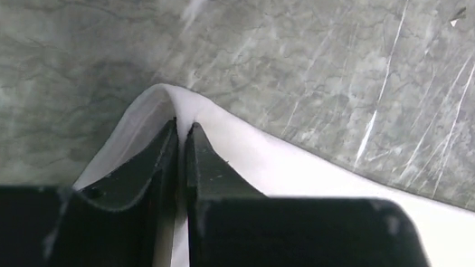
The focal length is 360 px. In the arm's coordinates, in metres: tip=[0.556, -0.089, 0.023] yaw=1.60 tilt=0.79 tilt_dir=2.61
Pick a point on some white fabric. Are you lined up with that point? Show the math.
White fabric: pixel (281, 169)
Spot straight below the gripper: (177, 124)
Error right in the image: about 0.063 m
Error up in the image: about -0.036 m
Image right, in the arm's axes = (cos(yaw), sin(yaw)) = (cos(1.60), sin(1.60)) = (-0.029, 1.000)
Image up, in the arm's axes = (-sin(yaw), cos(yaw)) = (-1.000, -0.029)
Move = error right * image right + error up * image up = 0.063 * (-0.029, 1.000) + (-0.036) * (-1.000, -0.029) = (0.034, 0.064) m
Target = tip + move = (0.556, -0.089) + (0.034, 0.064) = (0.590, -0.025) m
Distance to move = sqrt(0.034^2 + 0.064^2) = 0.072 m
Lined up (within 0.02 m)? 0.072 >= 0.02, so no
